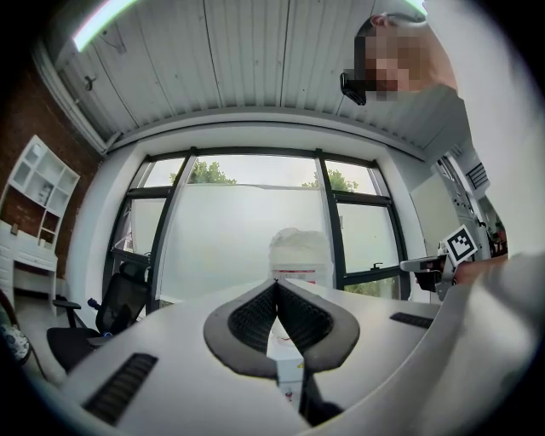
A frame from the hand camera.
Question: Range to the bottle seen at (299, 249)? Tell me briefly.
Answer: The bottle seen at (299, 249) appears at a camera distance of 47.2 cm.

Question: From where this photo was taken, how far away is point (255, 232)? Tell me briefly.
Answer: Relative to the camera, point (255, 232) sits at a depth of 117.1 cm.

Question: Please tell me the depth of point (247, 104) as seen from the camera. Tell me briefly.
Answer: Point (247, 104) has a depth from the camera of 125.0 cm.

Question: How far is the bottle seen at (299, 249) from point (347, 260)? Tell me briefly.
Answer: The distance from the bottle seen at (299, 249) to point (347, 260) is 87.3 cm.

